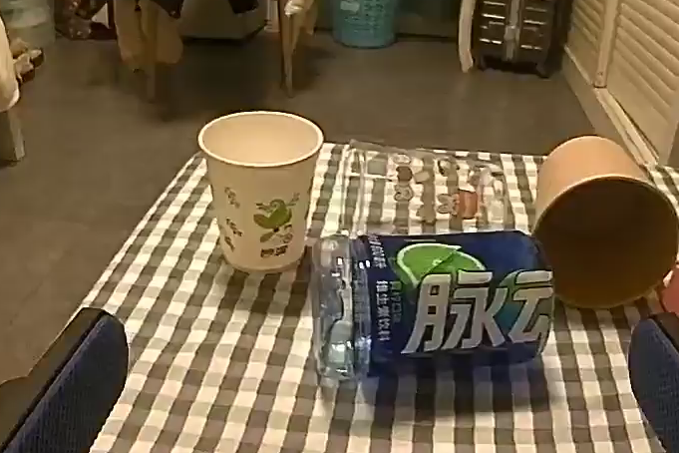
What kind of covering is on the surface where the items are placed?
The items are on a checkered cloth.
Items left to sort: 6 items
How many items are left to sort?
6 items
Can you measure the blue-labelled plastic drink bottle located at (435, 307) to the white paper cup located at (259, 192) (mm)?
Roughly 118 mm.
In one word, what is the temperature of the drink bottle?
Unknown
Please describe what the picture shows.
The picture shows an upright paper cup, a bottle lying on its side, a clear container and a brown tub on a table, with two dark gripper fingers at the edges.
